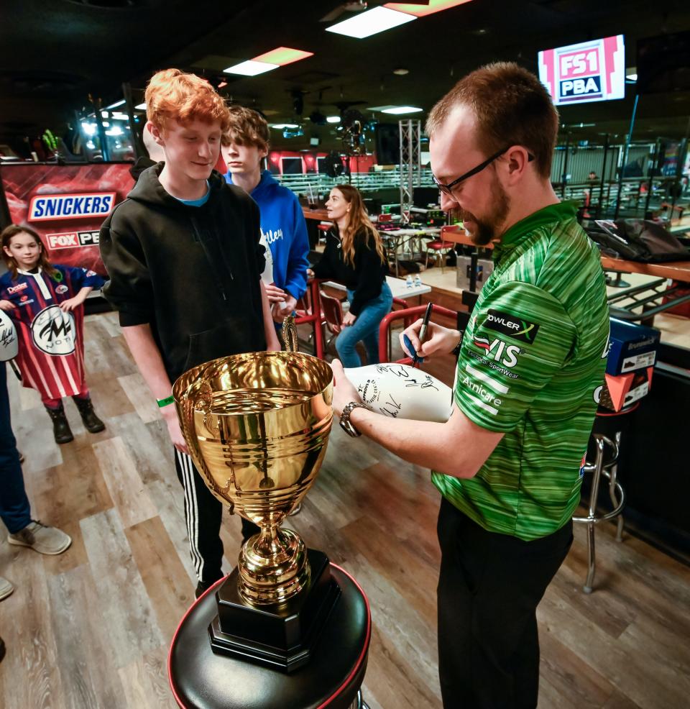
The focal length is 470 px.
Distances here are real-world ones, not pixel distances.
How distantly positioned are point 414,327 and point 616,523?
5.58 ft

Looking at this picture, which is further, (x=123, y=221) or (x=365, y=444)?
(x=365, y=444)

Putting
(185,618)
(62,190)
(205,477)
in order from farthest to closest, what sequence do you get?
(62,190)
(185,618)
(205,477)

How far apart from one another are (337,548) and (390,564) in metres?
0.26

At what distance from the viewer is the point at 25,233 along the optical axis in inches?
114

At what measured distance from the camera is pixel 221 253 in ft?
4.22

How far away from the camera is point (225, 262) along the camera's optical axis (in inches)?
51.0

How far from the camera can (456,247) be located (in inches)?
334

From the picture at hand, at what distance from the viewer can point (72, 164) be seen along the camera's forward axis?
18.8 feet

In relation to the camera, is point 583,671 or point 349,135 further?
point 349,135

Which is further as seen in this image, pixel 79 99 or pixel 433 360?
pixel 79 99

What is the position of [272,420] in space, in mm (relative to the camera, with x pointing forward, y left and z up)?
(583, 90, -82)

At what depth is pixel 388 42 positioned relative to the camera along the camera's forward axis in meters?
6.54

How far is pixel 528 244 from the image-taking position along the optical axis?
766 mm

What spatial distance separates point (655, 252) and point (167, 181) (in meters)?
2.05

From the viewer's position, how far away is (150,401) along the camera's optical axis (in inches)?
149

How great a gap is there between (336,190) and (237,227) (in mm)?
2016

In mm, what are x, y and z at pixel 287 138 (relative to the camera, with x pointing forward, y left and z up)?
(19328, 2358, 8914)

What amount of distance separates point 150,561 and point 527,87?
2296mm

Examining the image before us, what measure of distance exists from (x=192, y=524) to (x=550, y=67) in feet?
23.3

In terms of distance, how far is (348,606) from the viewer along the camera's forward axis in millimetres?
835

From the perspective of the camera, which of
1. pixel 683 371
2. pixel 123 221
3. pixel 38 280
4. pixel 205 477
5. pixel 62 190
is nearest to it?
pixel 205 477

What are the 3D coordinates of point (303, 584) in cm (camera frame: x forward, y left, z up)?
(75, 7, -37)
